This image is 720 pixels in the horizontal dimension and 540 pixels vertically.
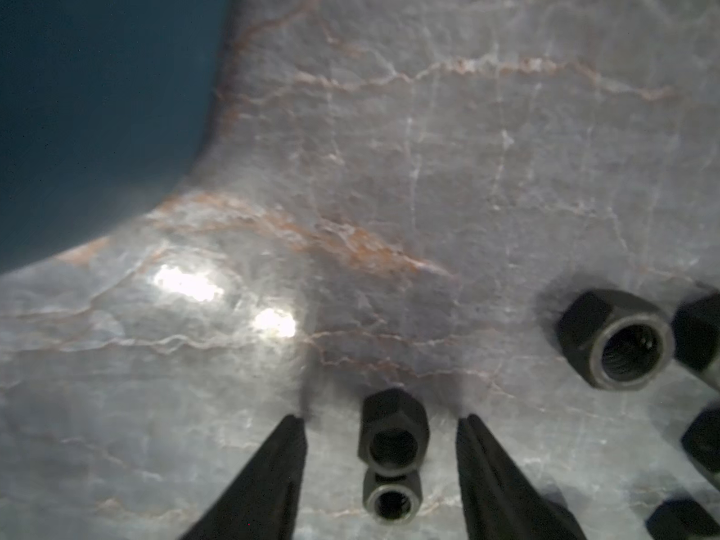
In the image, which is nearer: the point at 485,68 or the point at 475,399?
the point at 485,68

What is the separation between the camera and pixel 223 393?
0.100 meters

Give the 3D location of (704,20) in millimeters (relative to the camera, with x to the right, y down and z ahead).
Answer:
(82, -55, 65)

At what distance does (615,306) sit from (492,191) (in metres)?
0.043

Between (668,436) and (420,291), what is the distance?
101mm

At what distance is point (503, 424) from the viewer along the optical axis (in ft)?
0.327

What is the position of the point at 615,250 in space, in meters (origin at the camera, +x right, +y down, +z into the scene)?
(0.073, -0.005, 0.082)

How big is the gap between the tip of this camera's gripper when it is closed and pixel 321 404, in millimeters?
20

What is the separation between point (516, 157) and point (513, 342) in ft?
0.167

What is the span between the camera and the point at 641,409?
9.6cm

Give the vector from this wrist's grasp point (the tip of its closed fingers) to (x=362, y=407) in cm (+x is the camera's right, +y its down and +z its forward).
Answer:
(-0.5, -0.7, 0.4)

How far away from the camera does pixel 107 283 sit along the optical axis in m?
0.091

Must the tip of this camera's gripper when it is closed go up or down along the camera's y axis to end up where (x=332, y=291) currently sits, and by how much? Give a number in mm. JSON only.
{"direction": "up", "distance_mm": 43}

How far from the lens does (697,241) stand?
8.0 cm

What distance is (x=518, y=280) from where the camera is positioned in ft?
0.280

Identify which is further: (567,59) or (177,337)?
(177,337)

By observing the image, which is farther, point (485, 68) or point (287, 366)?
point (287, 366)

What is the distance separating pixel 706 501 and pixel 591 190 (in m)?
0.124

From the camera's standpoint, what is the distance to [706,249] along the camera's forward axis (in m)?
0.081

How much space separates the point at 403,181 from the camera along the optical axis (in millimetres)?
79

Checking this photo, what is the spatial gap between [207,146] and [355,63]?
0.137ft

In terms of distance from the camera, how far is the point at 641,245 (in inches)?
3.20

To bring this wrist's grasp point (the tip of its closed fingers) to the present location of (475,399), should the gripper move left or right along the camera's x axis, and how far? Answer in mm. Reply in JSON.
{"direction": "right", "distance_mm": 32}

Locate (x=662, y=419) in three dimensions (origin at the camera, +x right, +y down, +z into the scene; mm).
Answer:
(103, 47, 97)

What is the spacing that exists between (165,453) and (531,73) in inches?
6.06
